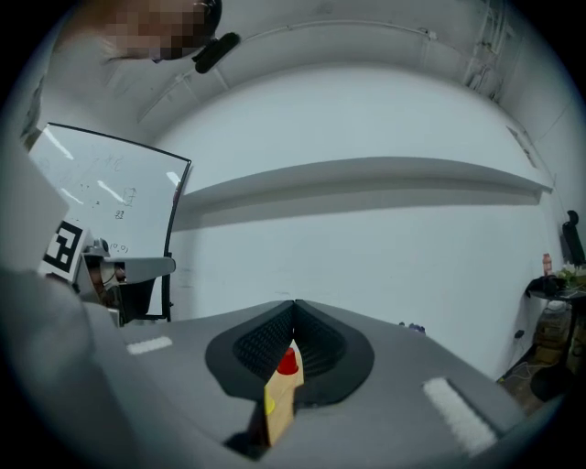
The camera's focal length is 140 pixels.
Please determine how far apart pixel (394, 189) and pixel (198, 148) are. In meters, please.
~1.213 m

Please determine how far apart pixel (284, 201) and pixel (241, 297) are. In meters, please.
~0.501 m

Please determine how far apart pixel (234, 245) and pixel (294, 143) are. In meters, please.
~0.558 m

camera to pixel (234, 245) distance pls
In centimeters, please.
~66.5 cm

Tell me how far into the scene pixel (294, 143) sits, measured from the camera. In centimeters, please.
~54.2 cm

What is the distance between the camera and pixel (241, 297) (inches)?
~23.2 in

